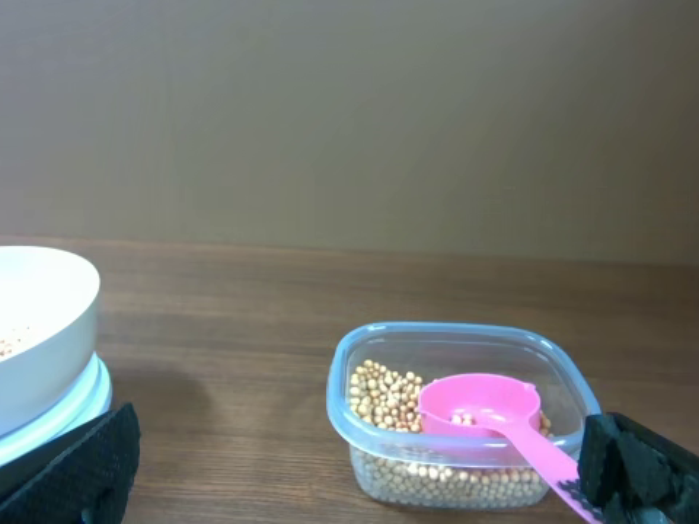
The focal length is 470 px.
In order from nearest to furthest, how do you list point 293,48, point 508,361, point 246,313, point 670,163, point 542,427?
point 542,427 < point 508,361 < point 246,313 < point 293,48 < point 670,163

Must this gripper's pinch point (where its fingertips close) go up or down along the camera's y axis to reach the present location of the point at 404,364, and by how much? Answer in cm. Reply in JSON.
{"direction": "down", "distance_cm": 4.0}

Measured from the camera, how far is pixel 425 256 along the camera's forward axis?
621 mm

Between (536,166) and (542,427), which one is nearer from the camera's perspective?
(542,427)

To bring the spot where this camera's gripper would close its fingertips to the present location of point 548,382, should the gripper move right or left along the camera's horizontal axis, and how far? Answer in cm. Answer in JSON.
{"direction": "right", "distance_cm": 13.3}

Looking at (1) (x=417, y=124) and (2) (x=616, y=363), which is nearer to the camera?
(2) (x=616, y=363)

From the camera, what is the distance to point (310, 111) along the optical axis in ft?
1.835

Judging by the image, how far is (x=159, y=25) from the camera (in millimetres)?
524

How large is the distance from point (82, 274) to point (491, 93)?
18.00 inches

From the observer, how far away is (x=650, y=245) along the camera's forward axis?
61.9cm

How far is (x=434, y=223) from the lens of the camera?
0.615m

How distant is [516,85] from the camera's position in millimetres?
538

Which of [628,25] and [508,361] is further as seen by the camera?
[628,25]

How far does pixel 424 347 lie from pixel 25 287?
0.304 m

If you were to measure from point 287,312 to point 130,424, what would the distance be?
1.293 feet

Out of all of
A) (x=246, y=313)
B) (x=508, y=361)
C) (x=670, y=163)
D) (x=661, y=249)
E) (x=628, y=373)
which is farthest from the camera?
(x=661, y=249)

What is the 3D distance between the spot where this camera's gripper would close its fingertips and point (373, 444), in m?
0.162

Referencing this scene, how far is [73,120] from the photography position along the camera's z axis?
57.3 cm

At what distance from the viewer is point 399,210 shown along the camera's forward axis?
609 millimetres

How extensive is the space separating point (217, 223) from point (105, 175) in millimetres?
148

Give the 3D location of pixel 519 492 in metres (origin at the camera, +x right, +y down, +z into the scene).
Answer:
(0.099, 0.134, 0.269)

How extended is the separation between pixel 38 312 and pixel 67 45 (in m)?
0.337

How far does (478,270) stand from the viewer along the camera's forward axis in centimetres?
59.0

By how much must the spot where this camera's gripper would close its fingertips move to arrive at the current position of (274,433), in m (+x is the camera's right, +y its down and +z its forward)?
(-0.057, 0.088, 0.246)

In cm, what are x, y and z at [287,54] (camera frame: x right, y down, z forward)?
(-6.9, -23.4, 53.3)

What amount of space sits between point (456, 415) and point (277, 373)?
0.529 feet

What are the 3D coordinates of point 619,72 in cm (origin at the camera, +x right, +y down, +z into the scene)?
(31.2, -21.9, 52.7)
